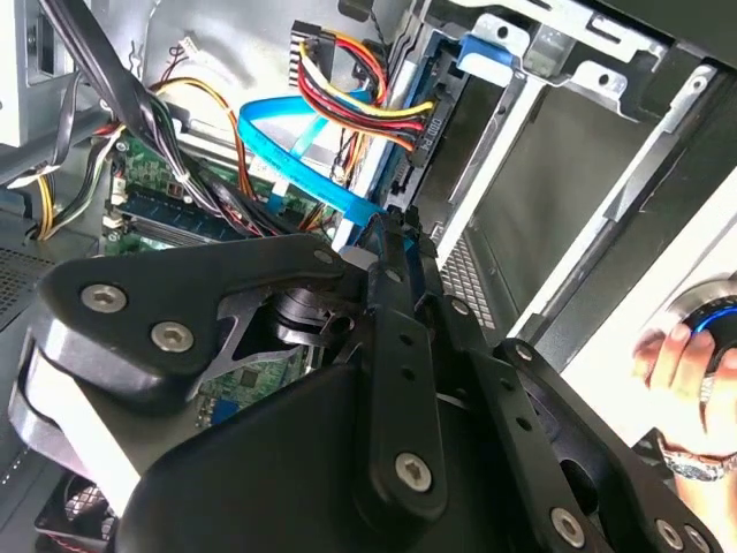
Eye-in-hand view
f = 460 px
Please compare the surface at 388,154 and the surface at 546,114 and say which is nearer to the camera.

the surface at 388,154

Checking: how far is the surface at 546,114 from the surface at 388,154? (Unit: millimeters)

145 mm

Quick one: depth of the surface at 303,297? (Unit: millimeters)

106 mm

Depth of the surface at 547,163 from the viewer? (Unit: millimeters)

246 mm

